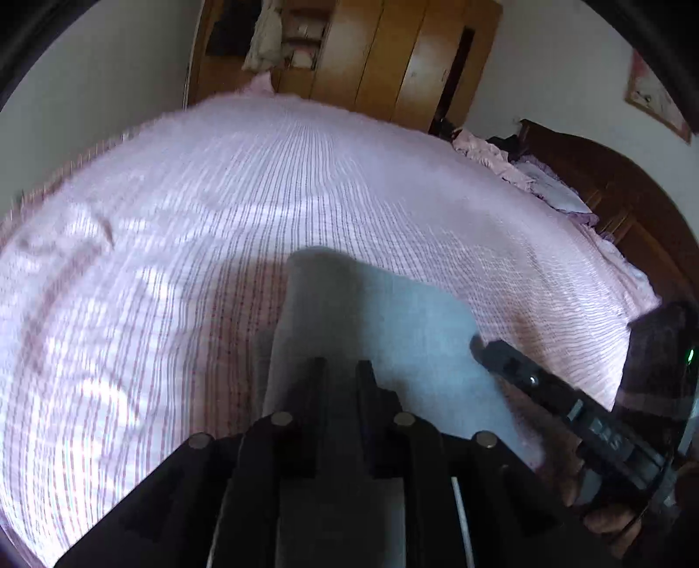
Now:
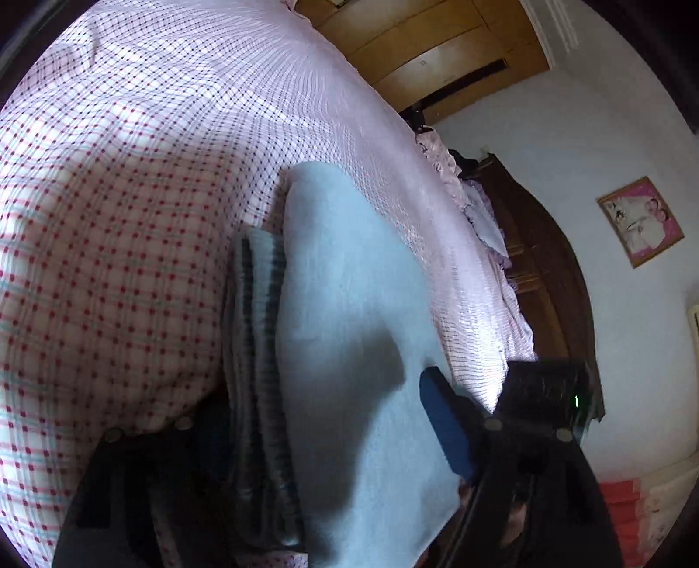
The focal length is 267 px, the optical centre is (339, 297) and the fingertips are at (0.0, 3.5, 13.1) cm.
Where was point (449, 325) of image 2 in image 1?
[537, 322]
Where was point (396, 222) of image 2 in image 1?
[436, 247]
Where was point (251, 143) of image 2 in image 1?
[246, 256]
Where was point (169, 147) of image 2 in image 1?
[181, 292]
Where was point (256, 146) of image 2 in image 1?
[251, 255]
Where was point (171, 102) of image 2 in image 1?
[176, 251]
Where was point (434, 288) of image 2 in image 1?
[509, 290]
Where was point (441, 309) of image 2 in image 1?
[522, 310]
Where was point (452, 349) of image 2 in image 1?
[547, 346]
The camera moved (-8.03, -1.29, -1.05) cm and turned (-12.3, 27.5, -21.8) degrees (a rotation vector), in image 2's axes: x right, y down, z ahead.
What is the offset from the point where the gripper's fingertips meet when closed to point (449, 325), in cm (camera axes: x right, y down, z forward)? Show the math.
In image 1: (537, 322)
Lens distortion: too large to triangulate
Depth ≈ 35.0 cm
Right of the camera ≈ 15.3 cm
Down from the camera ≈ 3.9 cm
From the fingertips = (right, down, depth) - fingertips = (15.3, 3.9, 35.0) - (0.0, 3.5, 13.1) = (15.3, 0.4, 21.9) cm
Is that point where the fingertips would close? no
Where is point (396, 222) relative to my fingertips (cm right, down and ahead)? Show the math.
In image 1: (436, 247)
Lens distortion: small
Without the rotation = (436, 247) rotated by (12.3, -27.5, 21.8) degrees = (330, 206)
Shift in x = 330 - 396 = -66 px
Pixels from centre = 330 - 339 = -9 px
Depth = (focal length · move right - pixels from centre · move ahead) / shift = (267 · (-8.03) - (-9) · (-1.05)) / (-66) = (-2144.01 - 9.45) / (-66) = -2153.46 / (-66) = 32.6 cm
Right of the camera ≈ 7.2 cm
Down from the camera ≈ -9.6 cm
From the fingertips = (right, down, depth) - fingertips = (7.2, -9.6, 32.6) - (0.0, 3.5, 13.1) = (7.2, -13.1, 19.5) cm
Is that point where the fingertips would close? no
